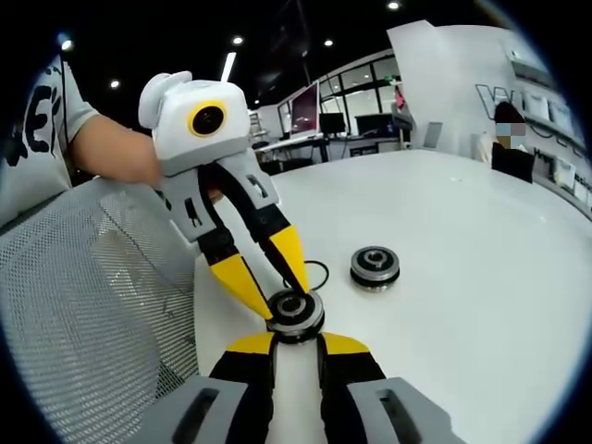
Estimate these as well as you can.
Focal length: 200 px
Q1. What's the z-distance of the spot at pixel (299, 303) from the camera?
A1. about 12.9 cm

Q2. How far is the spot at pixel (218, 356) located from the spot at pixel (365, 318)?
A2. about 11.1 cm

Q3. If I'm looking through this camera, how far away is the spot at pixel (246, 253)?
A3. about 23.4 cm

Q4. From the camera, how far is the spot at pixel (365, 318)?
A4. about 12.8 cm

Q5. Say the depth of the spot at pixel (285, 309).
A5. about 12.6 cm

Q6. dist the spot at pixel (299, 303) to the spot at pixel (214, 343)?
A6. about 7.6 cm

